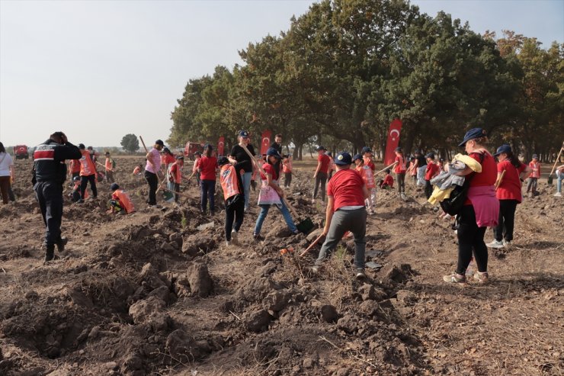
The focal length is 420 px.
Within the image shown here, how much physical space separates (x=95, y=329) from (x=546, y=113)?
121 ft

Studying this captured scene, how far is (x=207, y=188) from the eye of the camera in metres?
9.66

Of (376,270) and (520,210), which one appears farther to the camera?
(520,210)

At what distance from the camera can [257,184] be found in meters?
17.6

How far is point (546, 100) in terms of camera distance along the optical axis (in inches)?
1308

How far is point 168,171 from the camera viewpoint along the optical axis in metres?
12.4

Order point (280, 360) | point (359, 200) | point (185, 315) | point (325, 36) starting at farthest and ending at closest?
1. point (325, 36)
2. point (359, 200)
3. point (185, 315)
4. point (280, 360)

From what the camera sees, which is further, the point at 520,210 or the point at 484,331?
the point at 520,210

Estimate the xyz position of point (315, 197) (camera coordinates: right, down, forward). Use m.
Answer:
(0.96, 0.26, 12.00)

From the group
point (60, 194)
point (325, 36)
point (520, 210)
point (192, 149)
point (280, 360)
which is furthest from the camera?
point (192, 149)

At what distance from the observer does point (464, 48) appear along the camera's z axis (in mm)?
27219

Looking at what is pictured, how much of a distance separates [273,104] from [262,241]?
2292 centimetres

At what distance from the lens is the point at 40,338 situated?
362cm

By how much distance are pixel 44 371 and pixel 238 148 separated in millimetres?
5332

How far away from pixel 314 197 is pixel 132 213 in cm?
496

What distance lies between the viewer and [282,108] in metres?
29.5

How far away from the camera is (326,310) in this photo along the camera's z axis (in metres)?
3.72

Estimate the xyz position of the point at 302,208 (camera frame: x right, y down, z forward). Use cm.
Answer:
(53, 52, 1041)

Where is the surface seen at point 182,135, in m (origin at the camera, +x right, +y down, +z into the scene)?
(-14.15, -7.48, 59.09)

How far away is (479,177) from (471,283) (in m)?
1.26

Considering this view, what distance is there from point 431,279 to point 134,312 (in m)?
3.44

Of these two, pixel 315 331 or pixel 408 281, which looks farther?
pixel 408 281

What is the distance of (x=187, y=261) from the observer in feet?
20.7
